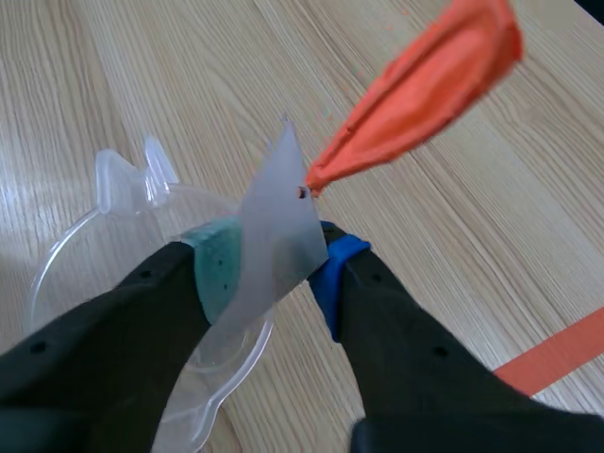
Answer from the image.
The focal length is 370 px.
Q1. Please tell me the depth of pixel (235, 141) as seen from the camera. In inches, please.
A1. The depth is 10.7 inches.

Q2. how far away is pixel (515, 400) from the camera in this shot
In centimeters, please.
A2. Its depth is about 5.6 centimeters.

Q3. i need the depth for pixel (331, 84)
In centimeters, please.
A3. 29.3 centimeters from the camera.

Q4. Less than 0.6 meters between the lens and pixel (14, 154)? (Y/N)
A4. Y

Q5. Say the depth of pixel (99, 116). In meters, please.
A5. Pixel (99, 116) sits about 0.282 meters away.

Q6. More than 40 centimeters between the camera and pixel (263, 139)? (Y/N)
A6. N

